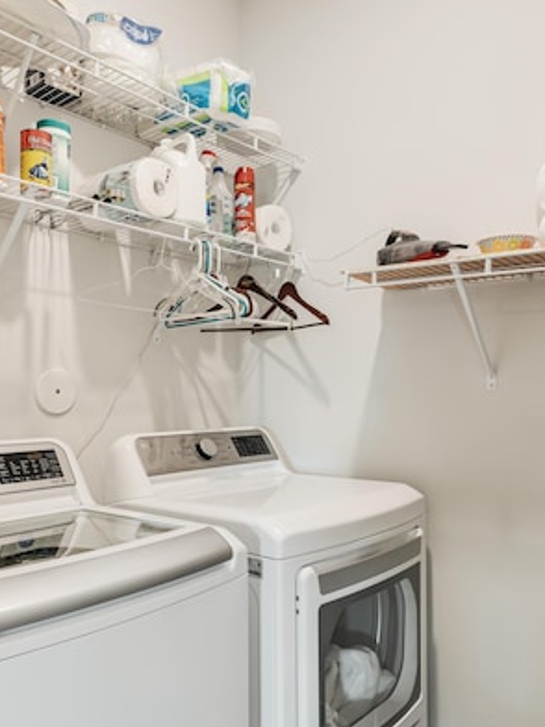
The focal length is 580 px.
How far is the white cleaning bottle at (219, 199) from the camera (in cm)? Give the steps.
Edge pixels: (220, 165), (220, 233)
True size: about 22.0 cm
Size in pixels = 233 - 165 = 68 px
Depth = focal length * true size / size in pixels = 580 * 22.0 / 68 = 187.6 cm
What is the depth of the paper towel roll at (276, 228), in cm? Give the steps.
Edge pixels: (274, 204), (274, 250)
True size: about 16.3 cm
Size in pixels = 250 - 204 = 46 px
Depth = focal length * true size / size in pixels = 580 * 16.3 / 46 = 205.5 cm
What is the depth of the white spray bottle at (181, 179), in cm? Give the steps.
Edge pixels: (175, 135), (200, 226)
True size: about 26.6 cm
Size in pixels = sqrt((200 - 175)^2 + (226 - 135)^2) = 94 px
Depth = focal length * true size / size in pixels = 580 * 26.6 / 94 = 164.1 cm
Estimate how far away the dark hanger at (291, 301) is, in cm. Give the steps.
Edge pixels: (259, 318), (330, 318)
True size: about 25.6 cm
Size in pixels = 330 - 259 = 71 px
Depth = focal length * true size / size in pixels = 580 * 25.6 / 71 = 209.1 cm
